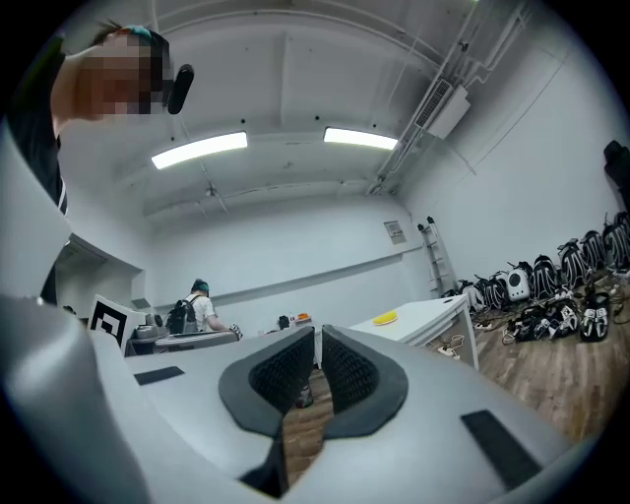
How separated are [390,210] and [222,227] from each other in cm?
365.8

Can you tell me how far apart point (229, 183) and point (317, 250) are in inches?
78.71

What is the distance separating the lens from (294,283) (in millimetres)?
2449

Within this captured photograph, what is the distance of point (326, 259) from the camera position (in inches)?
102.40

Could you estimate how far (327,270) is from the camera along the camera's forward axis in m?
2.53

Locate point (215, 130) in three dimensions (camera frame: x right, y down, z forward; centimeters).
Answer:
(-139.3, -168.2, 148.9)

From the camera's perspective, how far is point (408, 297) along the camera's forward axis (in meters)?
2.66

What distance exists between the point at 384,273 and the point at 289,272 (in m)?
1.82

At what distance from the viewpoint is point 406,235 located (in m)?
3.10

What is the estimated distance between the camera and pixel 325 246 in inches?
105.62

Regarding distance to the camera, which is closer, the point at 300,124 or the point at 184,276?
the point at 300,124

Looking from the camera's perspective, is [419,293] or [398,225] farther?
[398,225]

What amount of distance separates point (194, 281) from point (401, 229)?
4279 mm

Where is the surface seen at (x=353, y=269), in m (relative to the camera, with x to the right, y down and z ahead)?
(0.715, 0.334, 2.700)

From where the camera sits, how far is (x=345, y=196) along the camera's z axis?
10.488ft

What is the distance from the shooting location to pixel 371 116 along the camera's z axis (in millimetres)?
1893

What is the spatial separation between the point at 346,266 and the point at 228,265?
80.53 inches

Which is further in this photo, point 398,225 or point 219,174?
point 398,225

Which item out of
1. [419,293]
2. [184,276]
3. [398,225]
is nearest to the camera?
[184,276]

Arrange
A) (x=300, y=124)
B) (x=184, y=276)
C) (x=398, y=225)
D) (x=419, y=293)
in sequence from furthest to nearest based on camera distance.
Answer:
1. (x=398, y=225)
2. (x=419, y=293)
3. (x=184, y=276)
4. (x=300, y=124)

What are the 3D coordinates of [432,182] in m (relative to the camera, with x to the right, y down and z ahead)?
(2.479, -1.455, 2.501)

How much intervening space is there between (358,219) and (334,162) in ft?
4.06

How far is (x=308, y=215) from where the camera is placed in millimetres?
2870
